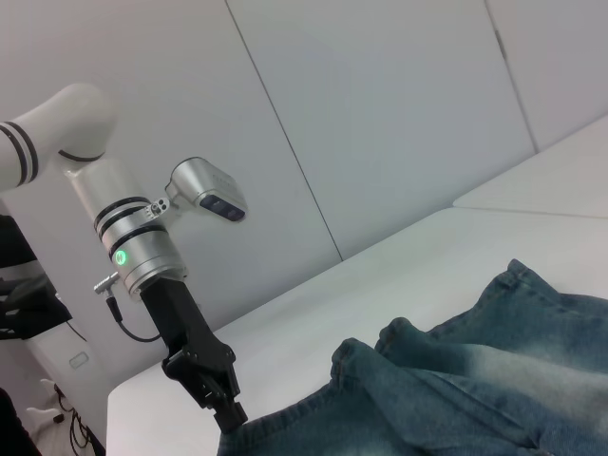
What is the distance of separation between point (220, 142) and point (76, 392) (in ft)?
3.333

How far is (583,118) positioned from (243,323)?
0.687 meters

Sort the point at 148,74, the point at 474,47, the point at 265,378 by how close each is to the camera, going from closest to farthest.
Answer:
the point at 265,378 → the point at 148,74 → the point at 474,47

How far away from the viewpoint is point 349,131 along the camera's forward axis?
2.981 feet

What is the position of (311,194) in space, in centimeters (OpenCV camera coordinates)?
(0.2, -5.6, 90.9)

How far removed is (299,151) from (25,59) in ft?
1.299

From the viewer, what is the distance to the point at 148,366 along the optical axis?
88.1cm

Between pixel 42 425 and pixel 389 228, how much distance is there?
3.216m

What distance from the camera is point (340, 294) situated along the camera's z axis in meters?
0.784

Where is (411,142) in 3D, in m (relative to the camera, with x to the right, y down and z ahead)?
(0.166, -0.143, 0.940)

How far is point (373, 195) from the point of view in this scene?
93.8 centimetres

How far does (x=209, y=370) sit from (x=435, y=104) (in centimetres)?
62.7

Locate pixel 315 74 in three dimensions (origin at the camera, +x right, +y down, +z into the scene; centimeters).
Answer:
(0.9, -23.6, 87.9)

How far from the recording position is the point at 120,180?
566mm

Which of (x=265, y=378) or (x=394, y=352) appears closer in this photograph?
(x=394, y=352)

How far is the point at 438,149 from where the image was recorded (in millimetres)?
955

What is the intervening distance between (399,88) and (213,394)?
24.01 inches

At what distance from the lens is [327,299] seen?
78.6 cm

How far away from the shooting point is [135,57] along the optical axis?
0.807 m

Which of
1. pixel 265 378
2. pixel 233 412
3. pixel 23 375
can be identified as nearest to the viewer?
pixel 233 412

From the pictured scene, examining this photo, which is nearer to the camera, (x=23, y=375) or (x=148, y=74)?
(x=148, y=74)

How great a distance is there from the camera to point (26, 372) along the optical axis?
332.6 cm
